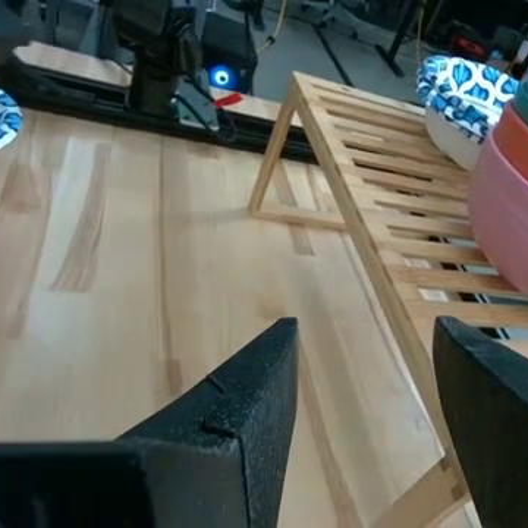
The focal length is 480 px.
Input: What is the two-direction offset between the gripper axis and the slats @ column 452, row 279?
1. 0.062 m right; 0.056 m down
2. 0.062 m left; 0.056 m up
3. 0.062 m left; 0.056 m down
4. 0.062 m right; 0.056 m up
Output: 1
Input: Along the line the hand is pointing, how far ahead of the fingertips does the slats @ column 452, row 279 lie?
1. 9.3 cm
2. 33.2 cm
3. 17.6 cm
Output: 3
